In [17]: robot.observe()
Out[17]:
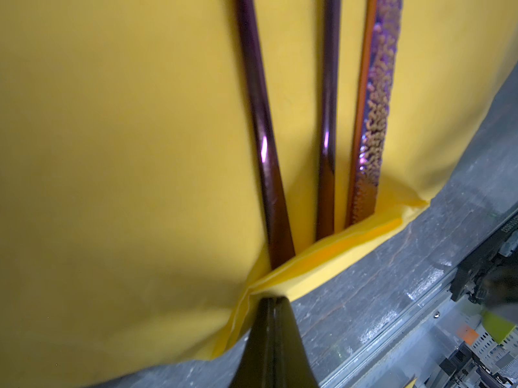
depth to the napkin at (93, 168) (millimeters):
48
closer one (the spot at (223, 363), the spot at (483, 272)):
spot at (223, 363)
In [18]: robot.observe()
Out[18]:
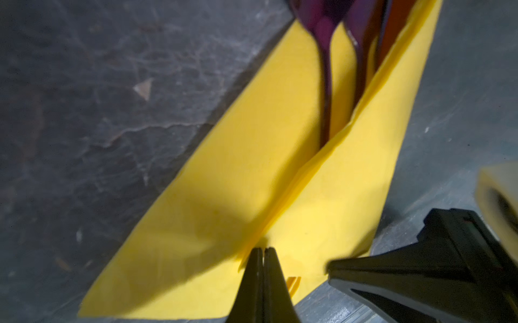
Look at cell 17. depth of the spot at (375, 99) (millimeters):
67
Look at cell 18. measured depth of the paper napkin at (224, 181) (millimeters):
77
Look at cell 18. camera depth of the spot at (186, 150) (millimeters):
68
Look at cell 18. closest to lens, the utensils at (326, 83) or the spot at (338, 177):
utensils at (326, 83)
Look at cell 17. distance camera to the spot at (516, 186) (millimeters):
203
